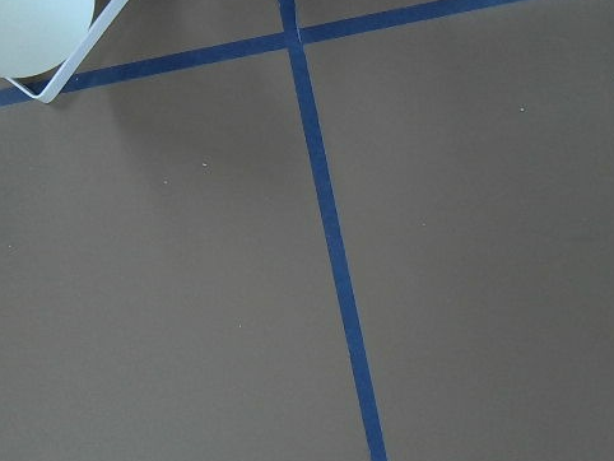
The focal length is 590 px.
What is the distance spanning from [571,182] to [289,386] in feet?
0.689

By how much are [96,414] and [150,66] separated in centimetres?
21.3

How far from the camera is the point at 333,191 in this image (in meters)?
0.358

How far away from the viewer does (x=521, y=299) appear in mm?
359

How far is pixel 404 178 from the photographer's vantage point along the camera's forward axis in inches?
14.07

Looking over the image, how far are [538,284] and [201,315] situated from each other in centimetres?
20.4

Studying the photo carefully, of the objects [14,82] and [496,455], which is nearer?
[14,82]

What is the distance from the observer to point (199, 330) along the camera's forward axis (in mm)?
359

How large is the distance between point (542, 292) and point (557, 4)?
173 millimetres

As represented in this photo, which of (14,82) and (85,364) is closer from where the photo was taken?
(14,82)

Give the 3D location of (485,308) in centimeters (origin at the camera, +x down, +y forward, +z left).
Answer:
(4.7, 35.9, -10.8)

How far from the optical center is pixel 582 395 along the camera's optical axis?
1.184 ft

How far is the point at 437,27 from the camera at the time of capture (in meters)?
0.355

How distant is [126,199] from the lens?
0.357 metres

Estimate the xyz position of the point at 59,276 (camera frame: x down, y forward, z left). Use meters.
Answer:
(0.028, 0.358, 0.150)

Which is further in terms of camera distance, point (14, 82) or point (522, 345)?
point (522, 345)

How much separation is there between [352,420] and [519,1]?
272 mm

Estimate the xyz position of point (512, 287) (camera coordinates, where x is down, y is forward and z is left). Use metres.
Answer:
(0.034, 0.359, -0.124)

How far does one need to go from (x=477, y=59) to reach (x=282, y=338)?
205 mm

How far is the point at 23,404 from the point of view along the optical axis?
360 mm

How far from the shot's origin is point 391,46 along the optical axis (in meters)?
0.355
